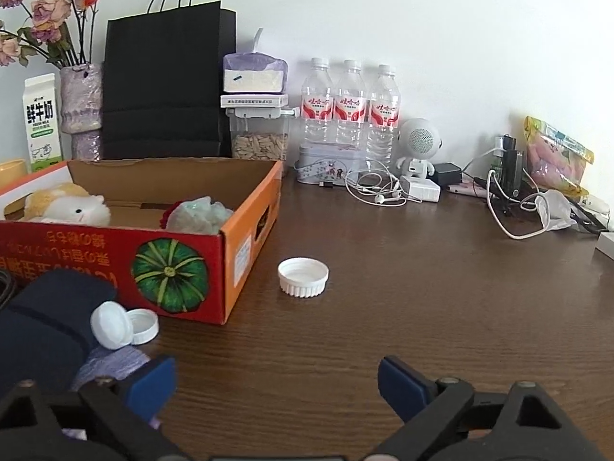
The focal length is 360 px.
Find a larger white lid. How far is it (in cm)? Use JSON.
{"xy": [303, 276], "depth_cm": 29.8}
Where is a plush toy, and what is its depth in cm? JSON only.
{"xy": [63, 208], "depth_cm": 33.2}
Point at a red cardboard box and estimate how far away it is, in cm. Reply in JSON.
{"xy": [97, 266], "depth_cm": 24.0}
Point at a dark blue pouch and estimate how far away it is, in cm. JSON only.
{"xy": [25, 337], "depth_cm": 16.0}
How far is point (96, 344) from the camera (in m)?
0.196
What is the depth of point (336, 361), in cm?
22.4
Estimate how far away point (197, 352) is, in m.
0.227
